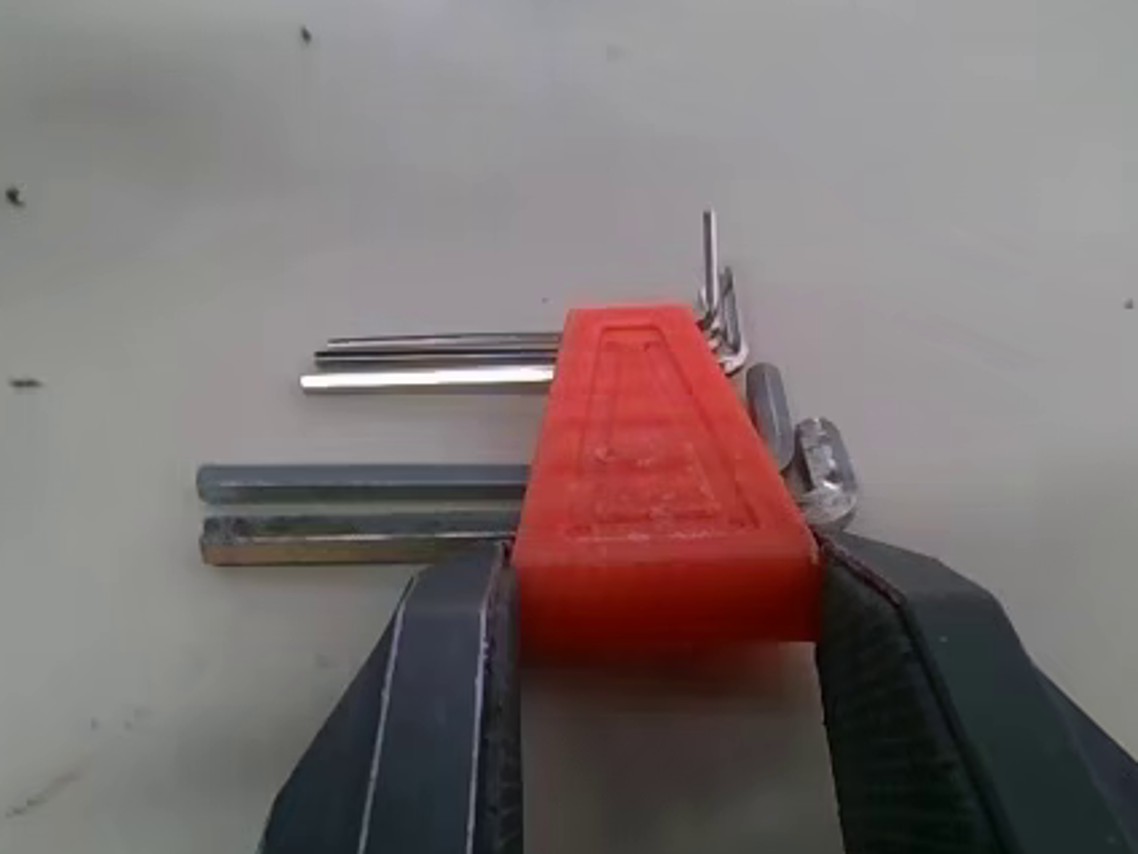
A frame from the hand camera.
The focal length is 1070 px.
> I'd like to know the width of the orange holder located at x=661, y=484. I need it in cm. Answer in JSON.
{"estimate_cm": 2.4}
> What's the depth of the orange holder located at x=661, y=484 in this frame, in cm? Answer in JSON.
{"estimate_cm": 10.0}
